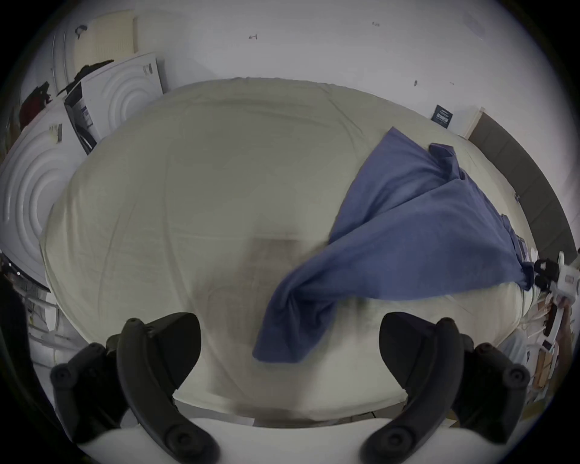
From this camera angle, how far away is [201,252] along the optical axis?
16.7 cm

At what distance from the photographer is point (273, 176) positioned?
0.227 meters

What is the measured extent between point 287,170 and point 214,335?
21.9 centimetres

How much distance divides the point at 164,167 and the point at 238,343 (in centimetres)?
29.1

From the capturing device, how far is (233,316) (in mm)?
141

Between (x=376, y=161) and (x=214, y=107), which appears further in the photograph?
(x=214, y=107)

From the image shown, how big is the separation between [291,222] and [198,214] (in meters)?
0.113

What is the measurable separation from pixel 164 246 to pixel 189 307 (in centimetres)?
8.1

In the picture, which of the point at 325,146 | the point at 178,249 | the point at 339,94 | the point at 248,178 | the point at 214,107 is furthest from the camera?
the point at 339,94

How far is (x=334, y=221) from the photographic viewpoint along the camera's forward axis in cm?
19.7

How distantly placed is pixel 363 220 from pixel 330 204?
46 millimetres

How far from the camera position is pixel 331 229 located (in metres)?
0.192

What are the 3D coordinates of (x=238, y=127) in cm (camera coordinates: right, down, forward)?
(-10.4, -21.2, 29.5)

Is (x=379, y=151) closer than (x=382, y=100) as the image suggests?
Yes

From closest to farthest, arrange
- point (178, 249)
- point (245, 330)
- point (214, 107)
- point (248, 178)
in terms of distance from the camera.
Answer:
point (245, 330) → point (178, 249) → point (248, 178) → point (214, 107)

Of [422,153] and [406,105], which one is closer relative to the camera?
[422,153]

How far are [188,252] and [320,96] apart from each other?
607 millimetres

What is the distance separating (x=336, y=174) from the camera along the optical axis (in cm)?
23.7

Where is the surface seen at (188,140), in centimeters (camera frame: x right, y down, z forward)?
(-20.1, -18.3, 27.2)

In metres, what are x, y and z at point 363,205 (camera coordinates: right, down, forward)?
(0.097, -0.036, 0.210)

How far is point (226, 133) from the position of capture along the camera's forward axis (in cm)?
28.3

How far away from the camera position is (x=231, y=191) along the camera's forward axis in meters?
0.209

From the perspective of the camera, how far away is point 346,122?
13.63 inches
